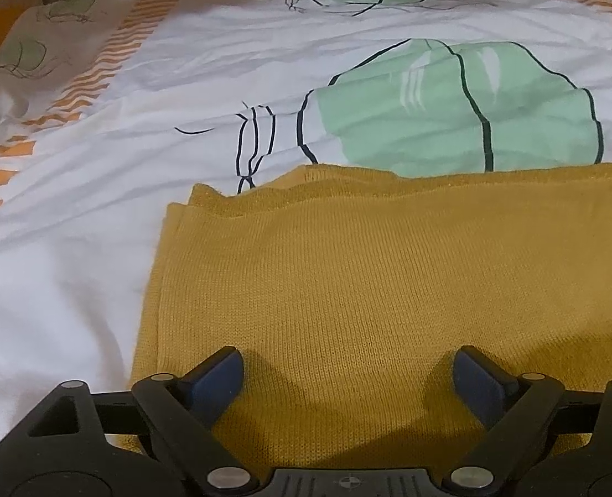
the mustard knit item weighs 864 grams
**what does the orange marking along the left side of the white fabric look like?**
it's a band of short wavy orange stripes.

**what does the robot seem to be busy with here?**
folding or handling a garment

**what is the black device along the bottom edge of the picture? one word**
gripper

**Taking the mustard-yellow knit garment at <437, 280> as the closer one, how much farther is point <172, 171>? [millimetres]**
It's 106 millimetres deeper.

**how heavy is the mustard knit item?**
864 grams

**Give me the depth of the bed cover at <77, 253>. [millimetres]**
Its depth is about 205 millimetres.

